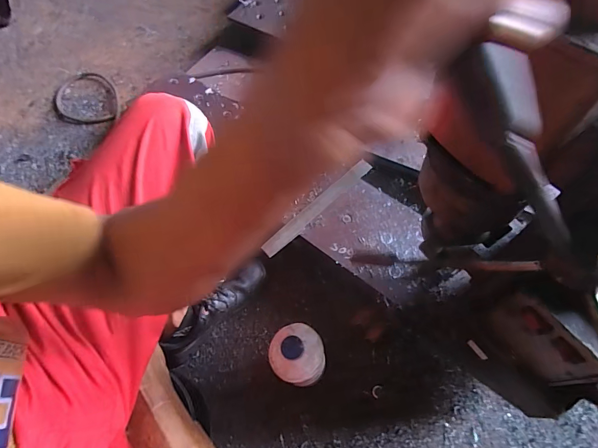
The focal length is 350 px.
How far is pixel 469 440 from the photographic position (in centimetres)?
66.5

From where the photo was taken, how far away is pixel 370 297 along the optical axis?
781mm

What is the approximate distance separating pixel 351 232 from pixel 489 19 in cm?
63.8

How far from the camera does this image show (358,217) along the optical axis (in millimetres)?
759

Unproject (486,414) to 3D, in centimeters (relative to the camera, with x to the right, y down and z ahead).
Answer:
(37.7, 38.2, 68.2)

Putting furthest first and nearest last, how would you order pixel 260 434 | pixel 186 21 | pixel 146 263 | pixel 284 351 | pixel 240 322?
1. pixel 186 21
2. pixel 240 322
3. pixel 260 434
4. pixel 284 351
5. pixel 146 263

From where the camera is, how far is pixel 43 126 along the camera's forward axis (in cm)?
114.6

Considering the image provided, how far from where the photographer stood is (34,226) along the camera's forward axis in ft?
0.74

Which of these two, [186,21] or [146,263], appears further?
[186,21]

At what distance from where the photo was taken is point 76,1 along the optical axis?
4.728 feet

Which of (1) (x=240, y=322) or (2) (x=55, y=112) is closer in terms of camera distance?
(1) (x=240, y=322)

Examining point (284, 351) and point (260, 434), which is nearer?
point (284, 351)

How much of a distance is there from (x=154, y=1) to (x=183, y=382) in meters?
1.42

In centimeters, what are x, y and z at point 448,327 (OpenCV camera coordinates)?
(27.6, 19.1, 62.8)

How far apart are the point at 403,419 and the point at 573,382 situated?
0.31 meters

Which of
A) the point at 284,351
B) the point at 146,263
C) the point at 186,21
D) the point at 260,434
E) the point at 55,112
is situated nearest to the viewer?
the point at 146,263

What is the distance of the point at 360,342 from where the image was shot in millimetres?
753

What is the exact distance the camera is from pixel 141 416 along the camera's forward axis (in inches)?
20.27

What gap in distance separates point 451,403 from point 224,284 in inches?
20.99

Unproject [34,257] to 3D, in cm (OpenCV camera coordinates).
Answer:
(-16.3, 2.1, 22.3)

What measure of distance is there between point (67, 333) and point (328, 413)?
1.653 ft

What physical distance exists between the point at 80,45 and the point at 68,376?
4.298 feet

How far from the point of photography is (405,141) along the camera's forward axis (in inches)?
34.75
